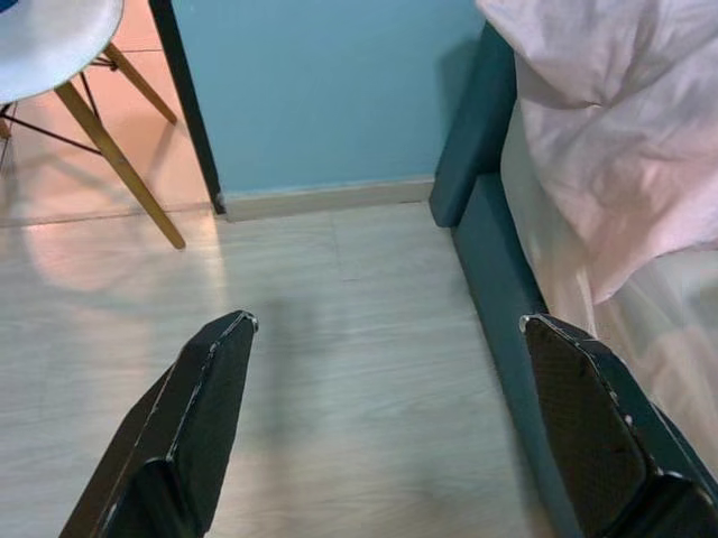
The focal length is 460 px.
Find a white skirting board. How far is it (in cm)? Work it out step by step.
Pixel: (277, 204)
Endpoints: (227, 208), (429, 189)
Size in pixels = √((429 − 227)² + (208 − 189)²) = 203 px
Real size ≈ 40.7 cm
Depth = focal length × real size ÷ size in pixels = 460 × 40.7 ÷ 203 = 92.2 cm
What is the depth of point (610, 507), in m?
0.07
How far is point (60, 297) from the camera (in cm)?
83.3
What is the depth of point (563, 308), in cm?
52.4
